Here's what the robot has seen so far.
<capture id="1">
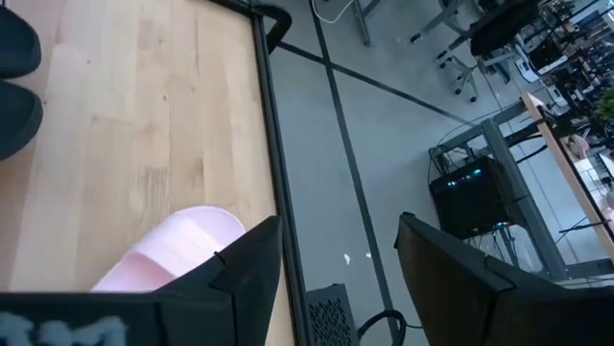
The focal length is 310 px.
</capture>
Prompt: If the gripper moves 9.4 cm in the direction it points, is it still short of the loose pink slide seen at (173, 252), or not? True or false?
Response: True

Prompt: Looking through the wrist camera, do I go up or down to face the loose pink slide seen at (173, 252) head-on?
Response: Down

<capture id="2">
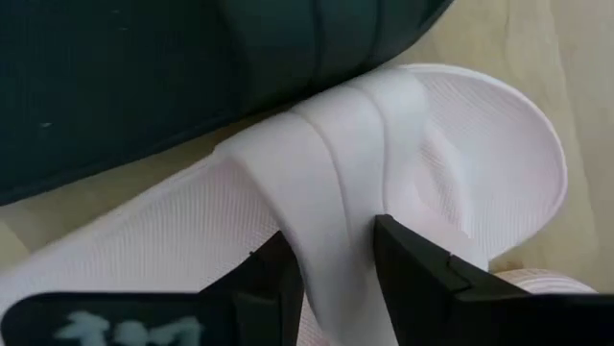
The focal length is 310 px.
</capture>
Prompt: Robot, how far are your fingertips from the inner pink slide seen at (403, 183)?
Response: About 3.2 cm

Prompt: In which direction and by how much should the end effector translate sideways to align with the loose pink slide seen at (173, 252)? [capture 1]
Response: 15.9 cm to the left

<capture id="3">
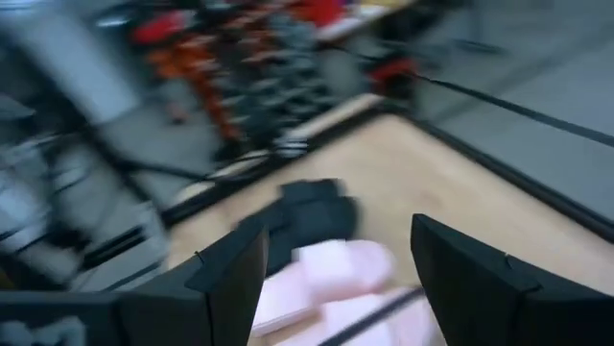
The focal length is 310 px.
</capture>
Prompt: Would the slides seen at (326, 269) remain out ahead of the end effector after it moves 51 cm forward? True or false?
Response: False

